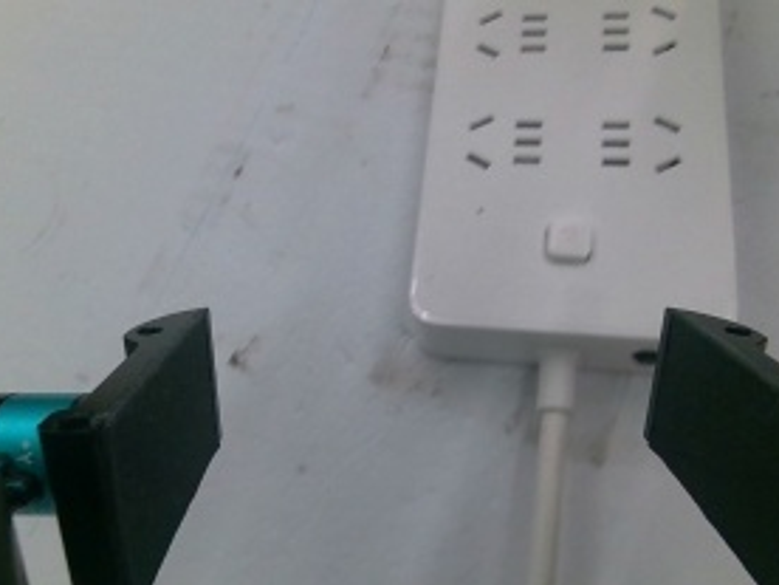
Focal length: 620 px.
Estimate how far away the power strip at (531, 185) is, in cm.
17.3
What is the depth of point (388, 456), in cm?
19.0
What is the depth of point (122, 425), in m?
0.073
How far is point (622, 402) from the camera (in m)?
0.183
